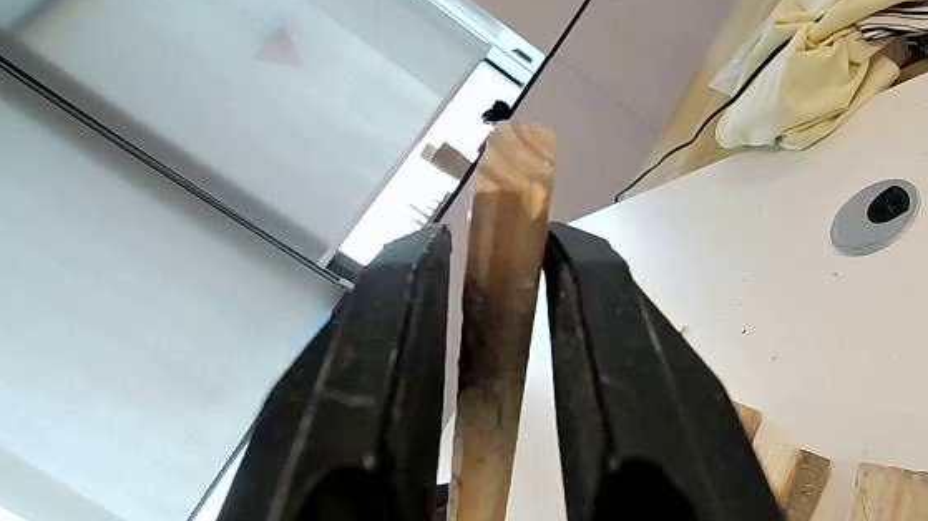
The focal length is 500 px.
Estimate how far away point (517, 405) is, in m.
0.099
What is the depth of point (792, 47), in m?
0.405
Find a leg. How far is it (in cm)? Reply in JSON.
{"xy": [500, 238], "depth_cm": 8.5}
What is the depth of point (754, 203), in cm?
45.0
